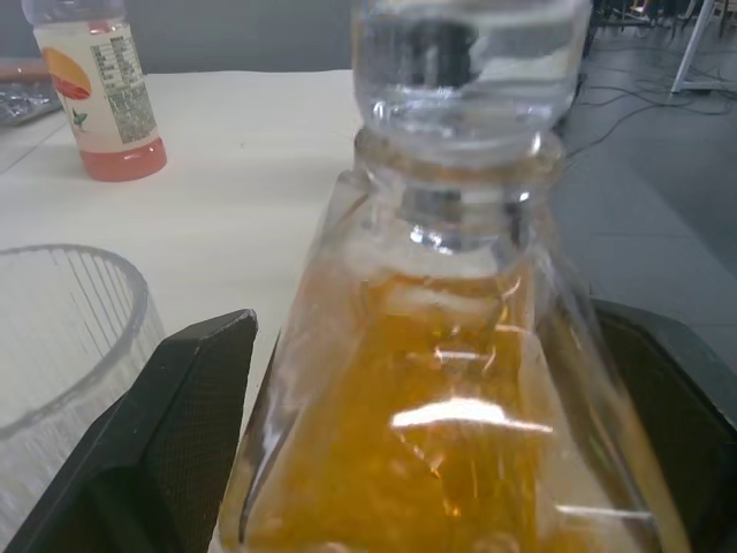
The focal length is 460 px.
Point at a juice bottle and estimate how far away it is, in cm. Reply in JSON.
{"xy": [83, 35], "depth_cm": 30.6}
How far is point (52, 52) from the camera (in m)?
0.309
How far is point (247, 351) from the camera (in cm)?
9.0
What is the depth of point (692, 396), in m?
0.062
